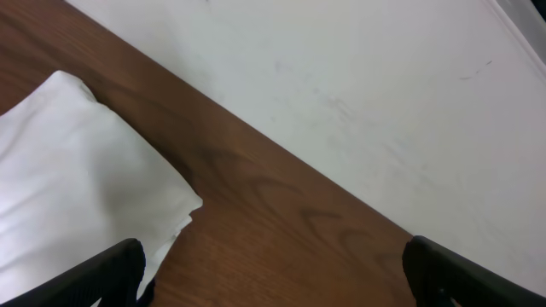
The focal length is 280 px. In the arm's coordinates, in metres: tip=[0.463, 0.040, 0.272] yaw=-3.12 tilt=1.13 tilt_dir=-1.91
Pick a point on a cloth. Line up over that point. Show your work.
Cloth: at (94, 191)
Going straight down, the gripper lands at: (114, 298)
Error right in the picture ~ -0.053 m
Error up in the picture ~ 0.077 m
Picture right, in the arm's axes = (cos(yaw), sin(yaw)) = (cos(-3.12), sin(-3.12)) = (-1.000, -0.022)
Picture up, in the arm's axes = (-sin(yaw), cos(yaw)) = (0.022, -1.000)
Move = error right * picture right + error up * picture up = -0.053 * (-1.000, -0.022) + 0.077 * (0.022, -1.000) = (0.055, -0.076) m
New position = tip + move = (0.463, 0.040) + (0.055, -0.076) = (0.518, -0.036) m
Length of the move = sqrt(0.055**2 + (-0.076)**2) = 0.094 m
Already lined up (within 0.02 m)? 0.094 >= 0.02, so no
